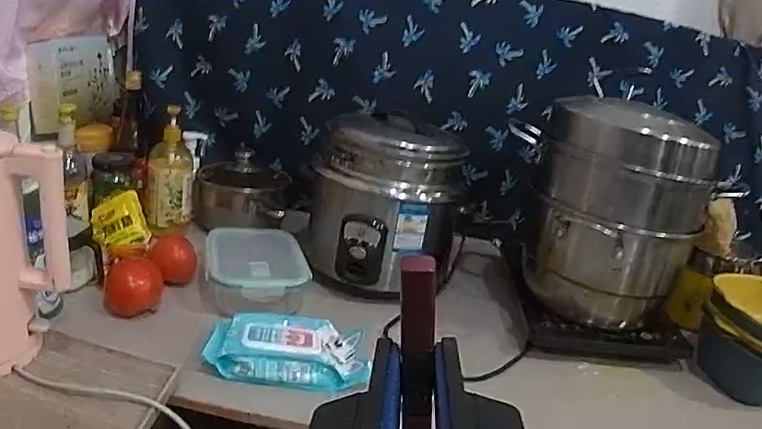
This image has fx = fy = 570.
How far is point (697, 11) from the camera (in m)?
1.13
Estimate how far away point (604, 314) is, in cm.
80.4
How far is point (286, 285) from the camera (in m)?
0.75
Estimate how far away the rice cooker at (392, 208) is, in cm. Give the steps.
Actual size ~ 22.8 cm
Edge pixels: (311, 194), (454, 220)
Size in pixels = sqrt((454 - 311)**2 + (220 - 194)**2) = 145 px
Depth = focal length * actual size / size in pixels = 570 * 22.8 / 145 = 89.6 cm
